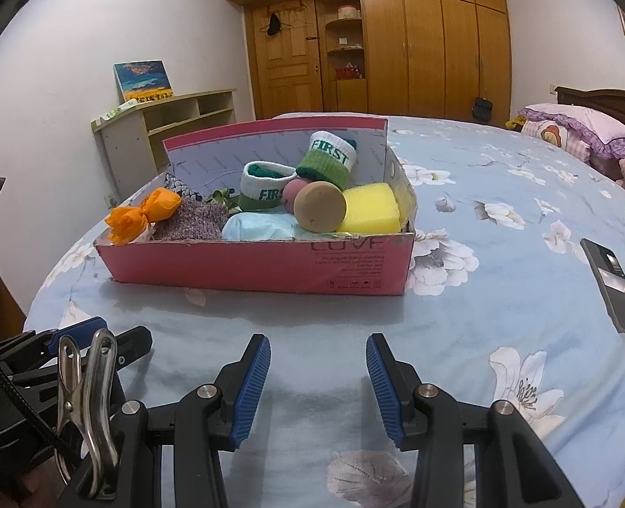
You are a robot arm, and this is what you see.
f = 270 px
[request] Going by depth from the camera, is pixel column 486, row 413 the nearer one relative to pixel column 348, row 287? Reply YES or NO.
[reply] YES.
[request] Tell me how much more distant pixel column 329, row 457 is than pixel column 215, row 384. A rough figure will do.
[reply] 1 inch.
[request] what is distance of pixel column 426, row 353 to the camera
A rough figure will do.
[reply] 5 inches.
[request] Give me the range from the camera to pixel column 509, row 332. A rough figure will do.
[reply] 5 inches.
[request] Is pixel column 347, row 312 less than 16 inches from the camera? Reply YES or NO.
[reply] YES.
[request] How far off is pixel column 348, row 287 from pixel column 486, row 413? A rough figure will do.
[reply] 5 inches.
